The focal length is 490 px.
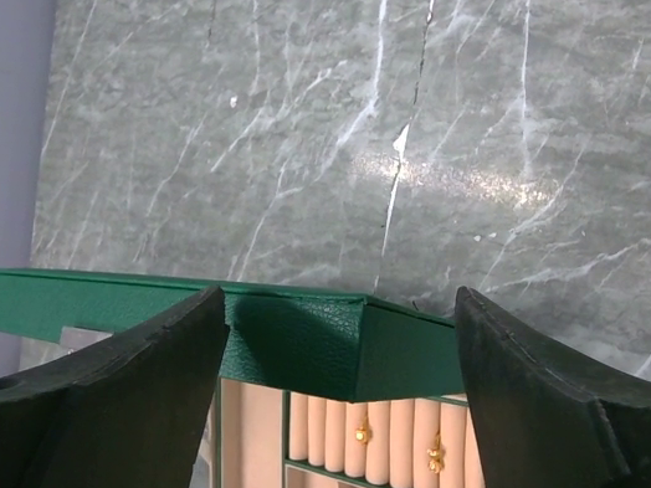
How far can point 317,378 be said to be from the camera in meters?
0.136

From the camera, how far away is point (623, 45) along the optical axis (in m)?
0.276

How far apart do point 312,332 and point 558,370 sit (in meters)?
0.073

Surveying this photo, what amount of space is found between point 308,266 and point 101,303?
0.227 meters

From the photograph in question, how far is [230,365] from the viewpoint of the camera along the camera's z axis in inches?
6.09

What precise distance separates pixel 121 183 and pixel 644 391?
1.829 ft

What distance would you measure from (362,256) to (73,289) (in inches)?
8.59

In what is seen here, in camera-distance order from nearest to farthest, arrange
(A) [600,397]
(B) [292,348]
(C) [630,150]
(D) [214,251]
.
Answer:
(A) [600,397] < (B) [292,348] < (C) [630,150] < (D) [214,251]

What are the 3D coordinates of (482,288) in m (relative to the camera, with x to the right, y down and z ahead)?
(0.107, 0.031, 0.328)

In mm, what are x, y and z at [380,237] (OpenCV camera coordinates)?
(42, -5, 371)

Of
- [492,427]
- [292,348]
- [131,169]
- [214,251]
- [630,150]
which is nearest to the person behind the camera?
[492,427]

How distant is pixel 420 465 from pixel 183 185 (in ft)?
1.114

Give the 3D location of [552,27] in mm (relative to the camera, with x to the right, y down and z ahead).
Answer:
(144, -137, 298)

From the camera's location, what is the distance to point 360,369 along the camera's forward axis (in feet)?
0.434

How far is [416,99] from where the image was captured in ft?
1.152

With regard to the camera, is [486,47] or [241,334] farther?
[486,47]

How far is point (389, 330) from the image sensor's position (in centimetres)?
14.7

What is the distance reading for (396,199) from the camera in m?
0.362

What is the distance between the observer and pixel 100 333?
185 mm

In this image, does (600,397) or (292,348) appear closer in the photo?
(600,397)

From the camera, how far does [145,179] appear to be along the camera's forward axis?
525mm

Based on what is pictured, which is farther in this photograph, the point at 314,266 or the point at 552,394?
the point at 314,266

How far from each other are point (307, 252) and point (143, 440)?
12.39 inches
